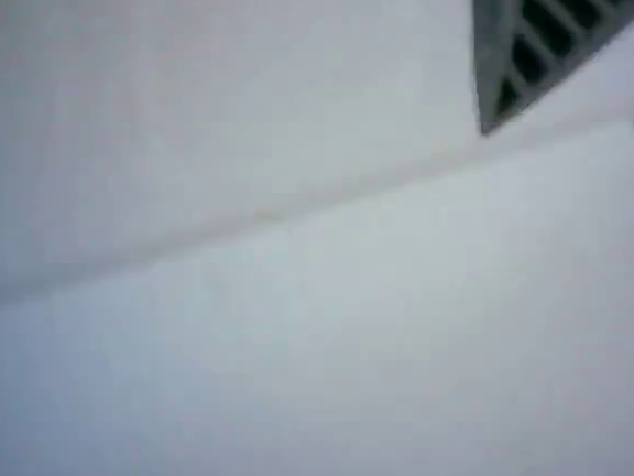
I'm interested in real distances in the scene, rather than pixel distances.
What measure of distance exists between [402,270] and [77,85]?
0.13 m

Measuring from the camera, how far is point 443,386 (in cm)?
22.1

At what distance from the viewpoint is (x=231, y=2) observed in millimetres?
152

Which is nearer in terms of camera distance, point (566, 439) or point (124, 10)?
point (124, 10)

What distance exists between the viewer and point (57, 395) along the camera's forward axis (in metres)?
0.18

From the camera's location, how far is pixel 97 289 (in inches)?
6.82

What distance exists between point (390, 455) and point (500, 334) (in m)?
0.07

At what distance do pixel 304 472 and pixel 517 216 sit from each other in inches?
5.44

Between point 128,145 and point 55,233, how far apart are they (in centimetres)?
3.9

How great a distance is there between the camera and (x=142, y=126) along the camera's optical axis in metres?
0.16

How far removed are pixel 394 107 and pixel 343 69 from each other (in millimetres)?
22

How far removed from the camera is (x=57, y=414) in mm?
188

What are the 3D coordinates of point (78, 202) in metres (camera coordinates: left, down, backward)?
(0.079, -0.012, -0.162)

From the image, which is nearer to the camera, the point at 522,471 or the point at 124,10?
the point at 124,10

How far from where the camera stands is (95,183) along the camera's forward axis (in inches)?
6.35

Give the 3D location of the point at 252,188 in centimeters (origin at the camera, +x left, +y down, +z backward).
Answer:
(2.2, -1.7, -17.2)

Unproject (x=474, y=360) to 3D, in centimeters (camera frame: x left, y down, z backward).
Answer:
(-6.7, 5.2, -22.0)

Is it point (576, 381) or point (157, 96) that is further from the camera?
point (576, 381)

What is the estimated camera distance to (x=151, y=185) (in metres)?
0.17

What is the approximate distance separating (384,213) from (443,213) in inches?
0.91

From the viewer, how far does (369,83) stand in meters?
0.17
